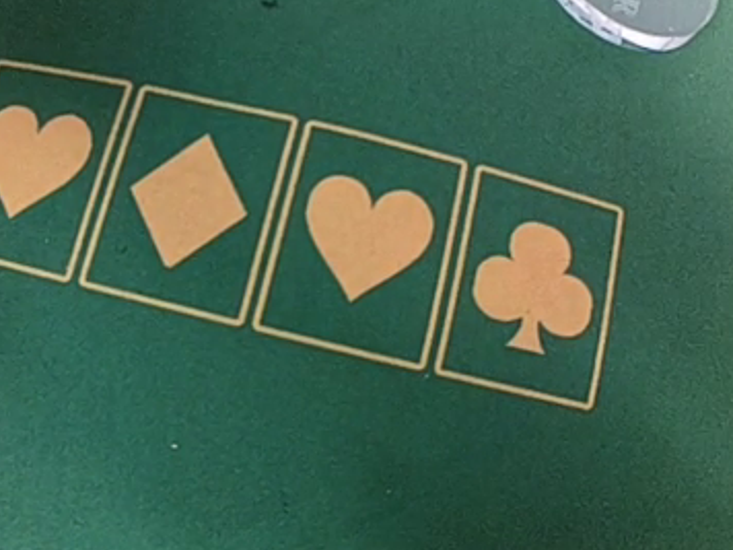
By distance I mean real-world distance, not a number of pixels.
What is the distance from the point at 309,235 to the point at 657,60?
0.12m

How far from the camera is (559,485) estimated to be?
0.547ft

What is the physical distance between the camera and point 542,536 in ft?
0.54

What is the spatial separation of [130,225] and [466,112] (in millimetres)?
92

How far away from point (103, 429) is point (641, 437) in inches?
5.36

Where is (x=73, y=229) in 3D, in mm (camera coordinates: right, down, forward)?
(-73, -12, 166)

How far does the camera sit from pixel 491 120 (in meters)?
0.18

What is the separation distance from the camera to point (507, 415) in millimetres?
169

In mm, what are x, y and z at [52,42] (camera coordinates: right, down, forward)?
(-86, -65, 174)

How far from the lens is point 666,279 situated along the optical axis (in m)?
0.18

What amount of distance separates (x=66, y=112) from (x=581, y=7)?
0.15 meters

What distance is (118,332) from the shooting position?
0.16 m

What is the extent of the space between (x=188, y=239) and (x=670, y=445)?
0.446 feet

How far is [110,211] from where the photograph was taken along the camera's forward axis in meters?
0.17

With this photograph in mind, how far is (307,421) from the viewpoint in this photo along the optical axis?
0.16m

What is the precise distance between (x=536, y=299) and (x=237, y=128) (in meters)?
0.09

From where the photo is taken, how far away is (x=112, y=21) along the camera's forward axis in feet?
0.58

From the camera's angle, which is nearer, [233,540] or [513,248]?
[233,540]

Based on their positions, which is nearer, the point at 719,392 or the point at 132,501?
the point at 132,501

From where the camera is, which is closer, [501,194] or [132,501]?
[132,501]

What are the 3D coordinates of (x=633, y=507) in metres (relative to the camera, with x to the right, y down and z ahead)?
(0.070, 0.060, 0.168)
